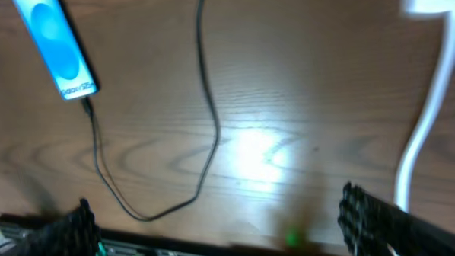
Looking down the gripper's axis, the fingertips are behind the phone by 28.0 centimetres.
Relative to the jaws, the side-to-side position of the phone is 22.3 centimetres to the left.
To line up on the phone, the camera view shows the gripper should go up.
